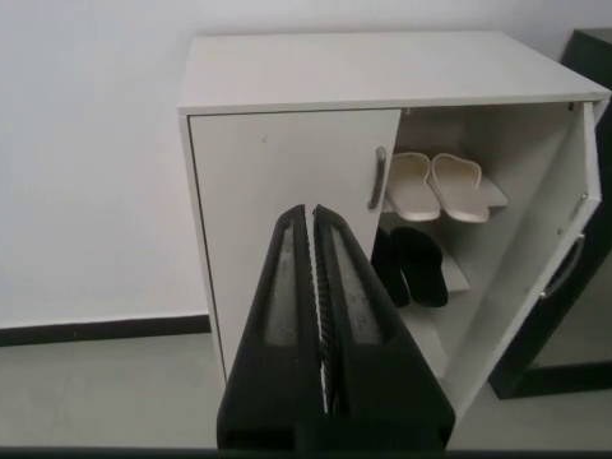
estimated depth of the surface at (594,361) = 35.7 in
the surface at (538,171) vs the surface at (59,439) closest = the surface at (538,171)
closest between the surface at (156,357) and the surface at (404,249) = the surface at (404,249)
